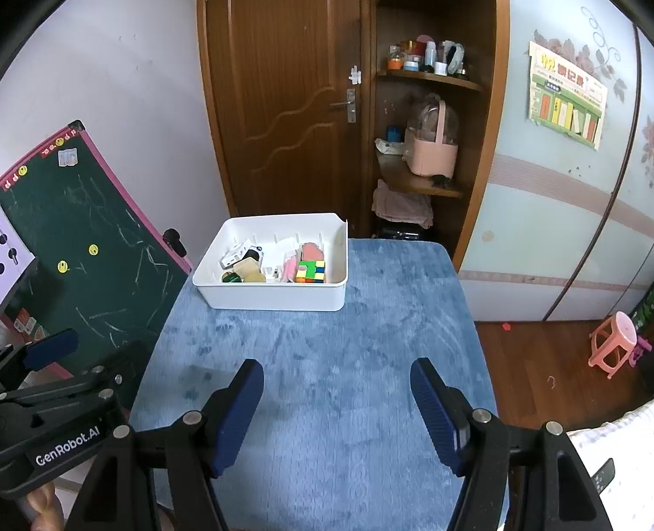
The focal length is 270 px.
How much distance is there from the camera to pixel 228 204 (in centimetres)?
160.6

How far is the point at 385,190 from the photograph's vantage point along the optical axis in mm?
1285

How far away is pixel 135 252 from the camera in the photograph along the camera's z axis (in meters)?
0.607

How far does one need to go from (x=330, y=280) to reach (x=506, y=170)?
70.4 cm

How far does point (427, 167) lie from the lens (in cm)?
90.8

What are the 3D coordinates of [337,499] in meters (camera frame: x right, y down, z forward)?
(0.011, 0.316, 0.259)

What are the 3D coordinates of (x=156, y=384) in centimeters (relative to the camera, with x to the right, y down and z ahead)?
(-33.1, 21.7, 39.8)

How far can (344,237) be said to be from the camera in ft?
1.971

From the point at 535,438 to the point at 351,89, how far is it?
142.1 cm

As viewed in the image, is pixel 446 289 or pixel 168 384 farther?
pixel 446 289

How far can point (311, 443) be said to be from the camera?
12.89 inches

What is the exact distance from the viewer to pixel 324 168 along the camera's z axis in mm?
1441

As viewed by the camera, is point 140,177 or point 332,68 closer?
point 140,177

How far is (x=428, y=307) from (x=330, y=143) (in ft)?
3.702

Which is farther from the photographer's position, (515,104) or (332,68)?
(332,68)

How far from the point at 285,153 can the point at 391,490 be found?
4.954 ft

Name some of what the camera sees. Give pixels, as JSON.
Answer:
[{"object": "pink plastic stool", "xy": [613, 344]}]

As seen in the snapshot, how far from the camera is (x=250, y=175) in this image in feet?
4.918
